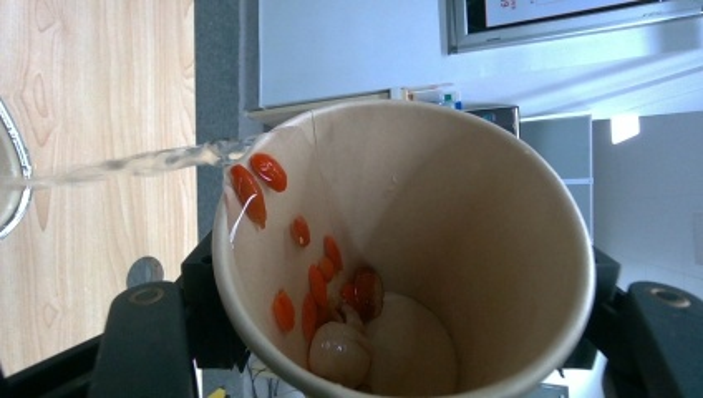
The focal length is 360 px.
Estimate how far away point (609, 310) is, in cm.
6.9
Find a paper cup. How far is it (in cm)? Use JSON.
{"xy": [443, 204], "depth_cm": 11.5}
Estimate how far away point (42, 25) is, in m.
0.311
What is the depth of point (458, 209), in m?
0.110
